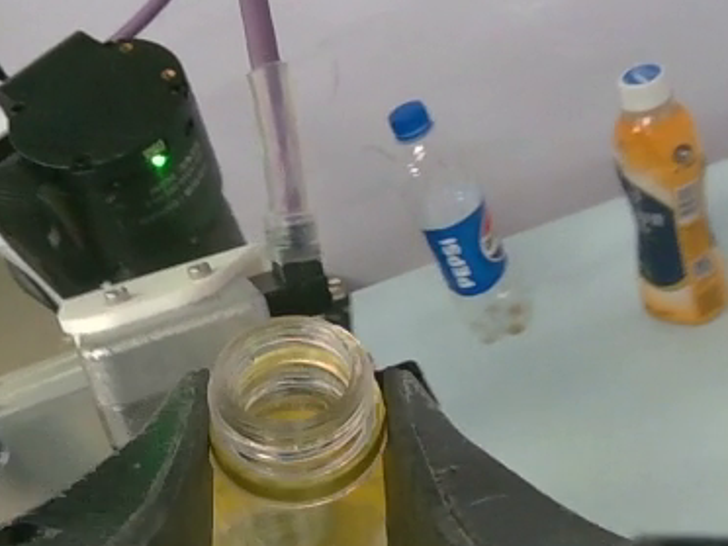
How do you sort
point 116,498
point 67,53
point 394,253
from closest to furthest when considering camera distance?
1. point 116,498
2. point 67,53
3. point 394,253

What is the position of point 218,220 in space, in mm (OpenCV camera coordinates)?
(-49, -18, 254)

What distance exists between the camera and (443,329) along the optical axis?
0.750m

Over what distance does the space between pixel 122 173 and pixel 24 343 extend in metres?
0.957

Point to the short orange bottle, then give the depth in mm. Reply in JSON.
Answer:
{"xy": [668, 206], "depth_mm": 561}

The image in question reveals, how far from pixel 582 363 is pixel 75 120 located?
0.519 metres

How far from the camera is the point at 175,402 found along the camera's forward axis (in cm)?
11.9

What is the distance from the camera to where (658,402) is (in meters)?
0.594

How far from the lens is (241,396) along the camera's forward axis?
0.427 feet

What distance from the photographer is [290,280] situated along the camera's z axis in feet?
0.575

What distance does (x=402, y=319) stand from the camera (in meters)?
0.785

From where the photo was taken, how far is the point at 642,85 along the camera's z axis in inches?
20.57

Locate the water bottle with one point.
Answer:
[456,227]

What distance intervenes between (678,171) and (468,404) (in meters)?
0.253

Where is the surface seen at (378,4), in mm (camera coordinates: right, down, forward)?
(13, -250, 724)

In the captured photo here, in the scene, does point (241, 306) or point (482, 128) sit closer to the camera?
point (241, 306)

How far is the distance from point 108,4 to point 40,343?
547 millimetres

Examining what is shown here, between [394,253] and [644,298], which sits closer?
[644,298]

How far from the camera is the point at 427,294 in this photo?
0.798 meters
